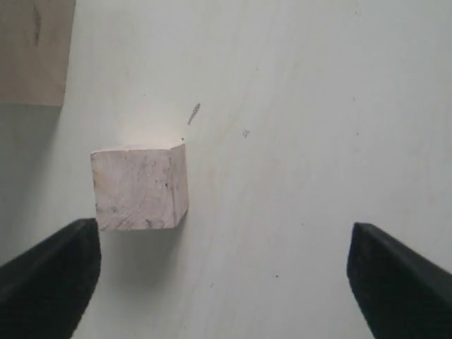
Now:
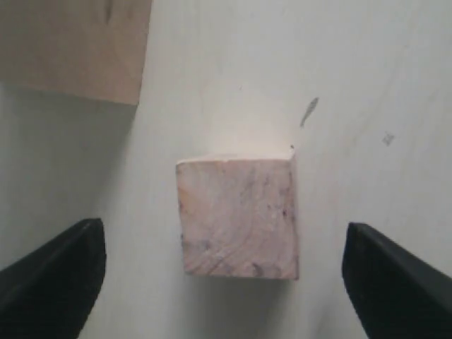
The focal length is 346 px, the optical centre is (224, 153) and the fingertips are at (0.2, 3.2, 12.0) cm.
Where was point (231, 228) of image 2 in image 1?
[131, 197]
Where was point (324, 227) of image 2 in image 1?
[205, 195]
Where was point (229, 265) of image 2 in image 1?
[130, 222]
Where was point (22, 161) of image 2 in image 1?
out of view
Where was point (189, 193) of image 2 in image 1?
[101, 173]
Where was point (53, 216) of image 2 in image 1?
out of view
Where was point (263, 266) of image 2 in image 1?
[152, 221]
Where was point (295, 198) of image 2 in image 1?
[177, 174]
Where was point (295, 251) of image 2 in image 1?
[173, 208]
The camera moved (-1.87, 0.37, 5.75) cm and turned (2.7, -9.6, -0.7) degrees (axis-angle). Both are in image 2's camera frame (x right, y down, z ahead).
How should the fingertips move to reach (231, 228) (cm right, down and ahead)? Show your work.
Same point in image 1: (131, 197)
Lens distortion: small
With the camera's turn undone = (131, 197) rotated by (-2.7, 9.6, 0.7) degrees = (190, 211)
Disparity in x = 190 - 231 = -41 px
Pixels from centre = 190 - 224 = -34 px
Depth = (focal length × move right - pixels from centre × move ahead) / disparity = (346 × (-1.87) - (-34) × 5.75) / (-41) = (-647.02 - (-195.5)) / (-41) = -451.52 / (-41) = 11.0 cm
Right of the camera = (x - centre x) × depth / focal length = (231 - 224) × 11.0 / 346 = 0.2 cm
Down from the camera = (y - centre y) × depth / focal length = (228 - 153) × 11.0 / 346 = 2.4 cm
Offset = (right, down, depth) - fingertips = (0.2, 2.4, 11.0) - (0.2, 3.2, 12.0) = (0.0, -0.8, -1.0) cm
Between the fingers? maybe
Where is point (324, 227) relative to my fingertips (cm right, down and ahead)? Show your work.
Same point in image 1: (205, 195)
Lens distortion: small
With the camera's turn undone = (205, 195) rotated by (-2.7, 9.6, 0.7) degrees = (263, 212)
Disparity in x = 263 - 324 = -61 px
Pixels from centre = 263 - 224 = 39 px
Depth = (focal length × move right - pixels from centre × move ahead) / disparity = (346 × (-1.87) - 39 × 5.75) / (-61) = (-647.02 - 224.25) / (-61) = -871.27 / (-61) = 14.3 cm
Right of the camera = (x - centre x) × depth / focal length = (324 - 224) × 14.3 / 346 = 4.1 cm
Down from the camera = (y - centre y) × depth / focal length = (227 - 153) × 14.3 / 346 = 3.1 cm
Offset = (right, down, depth) - fingertips = (4.1, 3.1, 14.3) - (0.2, 3.2, 12.0) = (3.9, -0.1, 2.3) cm
Between the fingers? no
